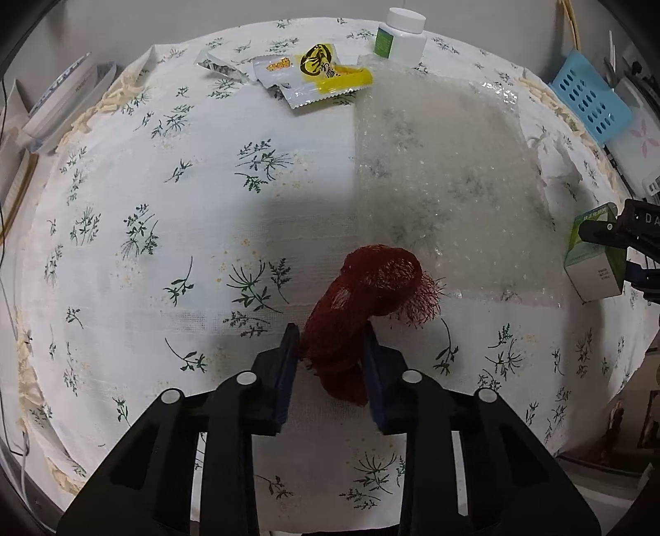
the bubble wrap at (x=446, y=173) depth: 16 centimetres.
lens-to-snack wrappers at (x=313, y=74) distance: 17 centimetres.
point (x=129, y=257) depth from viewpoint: 13 centimetres.
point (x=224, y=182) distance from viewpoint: 15 centimetres.
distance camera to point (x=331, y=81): 15 centimetres.
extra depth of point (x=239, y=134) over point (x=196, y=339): 4 centimetres.
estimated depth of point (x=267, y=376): 8 centimetres.
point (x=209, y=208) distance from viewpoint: 15 centimetres.
